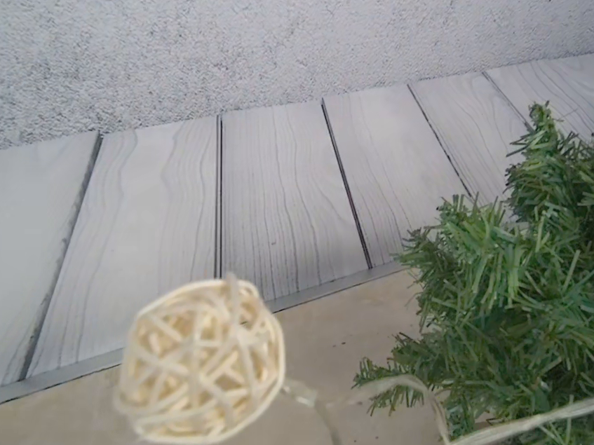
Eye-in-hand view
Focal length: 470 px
How far into the scene is the spot at pixel x=261, y=174, counting from the camera, in centimetres? Round it. Tell me briefly.
About 57 centimetres.

Check whether the distance from the camera to the spot at pixel x=304, y=166 is below 90 centimetres. Yes or no?
yes

Tell me the distance between the spot at pixel x=374, y=171 and the spot at pixel x=219, y=193. I need it in centimetres. Round it. Tell me briefly.
Around 21 centimetres.

The spot at pixel x=261, y=174 is how far from the spot at pixel x=304, y=166, in centimetres? Round it. Answer in a sentence.
It comes to 6 centimetres.

how far away is the spot at pixel x=28, y=352 from the spot at pixel x=282, y=17
I need it in centimetres. Round it. Answer in a sentence.
It's about 42 centimetres.

Find how much deeper the spot at pixel x=374, y=171 is than the spot at pixel x=282, y=17 in this image. I need it in centimetres. Round it. Answer in a sentence.
It's 12 centimetres deeper.

How far is the spot at pixel x=219, y=193 from me, looking through this camera, in centimetres? Round it. Tell me briefly.
56 centimetres, roughly.

Work out how far the spot at pixel x=555, y=294 is from the camera's viewpoint. I need it in centimetres. Round it. Tell me briefly.
Estimated at 21 centimetres.

